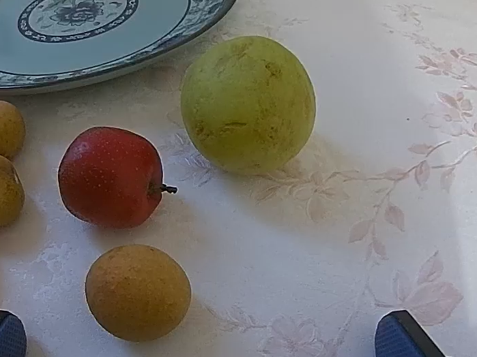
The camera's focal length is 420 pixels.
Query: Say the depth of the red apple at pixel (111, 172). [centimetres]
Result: 11.7 centimetres
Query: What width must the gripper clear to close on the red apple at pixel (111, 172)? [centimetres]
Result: 3.1 centimetres
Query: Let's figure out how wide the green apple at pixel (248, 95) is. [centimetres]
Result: 4.2 centimetres
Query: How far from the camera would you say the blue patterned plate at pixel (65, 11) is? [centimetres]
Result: 21.0 centimetres
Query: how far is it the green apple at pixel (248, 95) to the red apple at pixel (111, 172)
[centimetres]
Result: 4.5 centimetres
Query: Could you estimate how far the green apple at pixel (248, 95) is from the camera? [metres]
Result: 0.120 metres
